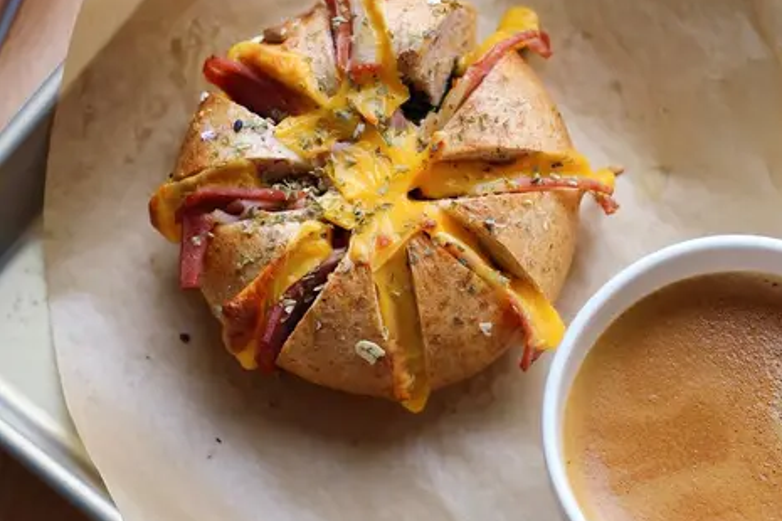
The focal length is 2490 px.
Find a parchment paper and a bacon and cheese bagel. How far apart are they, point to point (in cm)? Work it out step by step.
Parchment paper: at (464, 464), depth ≈ 60.4 cm
Bacon and cheese bagel: at (379, 194), depth ≈ 59.7 cm
Offset across the image ≈ 6.9 cm
Depth offset = 60.4 - 59.7 = 0.7 cm
Straight-line distance = sqrt(offset across the image^2 + depth offset^2) = sqrt(6.9^2 + 0.7^2) = 6.9 cm
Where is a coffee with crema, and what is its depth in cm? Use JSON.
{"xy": [739, 437], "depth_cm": 57.0}
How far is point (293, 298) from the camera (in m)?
0.59
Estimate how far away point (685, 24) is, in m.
0.62
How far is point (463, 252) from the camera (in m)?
0.59
